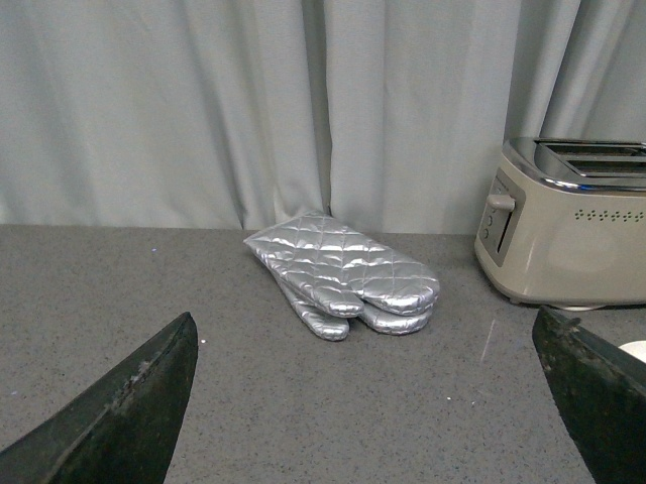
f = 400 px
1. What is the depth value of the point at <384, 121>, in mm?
589 mm
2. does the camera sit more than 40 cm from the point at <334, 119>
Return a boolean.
true
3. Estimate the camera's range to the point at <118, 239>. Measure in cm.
64.8 cm
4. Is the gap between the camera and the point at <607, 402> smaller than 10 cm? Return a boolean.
true
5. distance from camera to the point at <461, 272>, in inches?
23.7 in
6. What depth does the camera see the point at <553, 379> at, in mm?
90 mm
